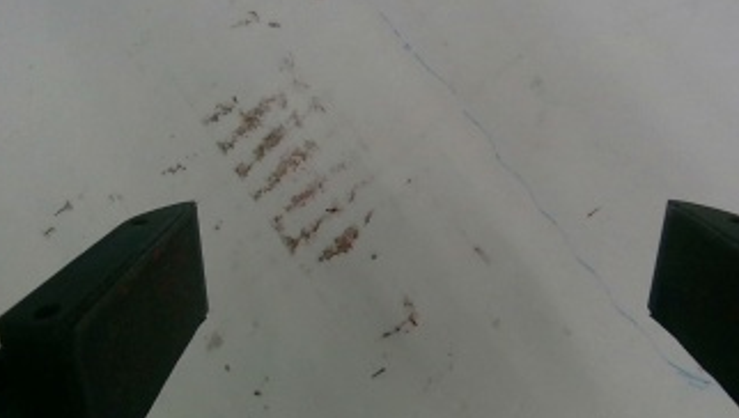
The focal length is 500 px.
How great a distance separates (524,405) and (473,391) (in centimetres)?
1.6

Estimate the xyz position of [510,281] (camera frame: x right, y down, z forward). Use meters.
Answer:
(0.047, 0.024, 0.164)

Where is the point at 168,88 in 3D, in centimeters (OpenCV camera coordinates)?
(-7.6, -4.6, 18.8)

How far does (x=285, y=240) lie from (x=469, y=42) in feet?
0.314

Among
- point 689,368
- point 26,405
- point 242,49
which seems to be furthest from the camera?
point 242,49

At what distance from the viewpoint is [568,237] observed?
164 mm

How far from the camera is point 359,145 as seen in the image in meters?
0.176

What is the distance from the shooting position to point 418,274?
168 millimetres

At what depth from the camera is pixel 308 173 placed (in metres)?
0.177

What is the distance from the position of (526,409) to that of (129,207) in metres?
0.154

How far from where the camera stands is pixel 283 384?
0.169 m

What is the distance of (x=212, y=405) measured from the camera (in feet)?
0.562

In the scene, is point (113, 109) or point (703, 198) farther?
point (113, 109)

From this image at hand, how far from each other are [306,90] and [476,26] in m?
0.066

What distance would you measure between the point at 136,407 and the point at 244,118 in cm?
12.6

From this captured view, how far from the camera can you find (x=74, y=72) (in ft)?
0.637

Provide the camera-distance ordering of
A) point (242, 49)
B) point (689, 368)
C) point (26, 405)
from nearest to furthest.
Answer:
point (26, 405)
point (689, 368)
point (242, 49)

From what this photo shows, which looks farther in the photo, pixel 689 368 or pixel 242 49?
pixel 242 49

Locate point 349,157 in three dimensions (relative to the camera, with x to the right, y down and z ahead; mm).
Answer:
(-7, -18, 176)

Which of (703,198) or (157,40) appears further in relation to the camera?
(157,40)

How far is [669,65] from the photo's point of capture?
6.57 inches

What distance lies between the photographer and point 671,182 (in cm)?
16.2

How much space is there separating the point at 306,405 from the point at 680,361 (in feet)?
0.394
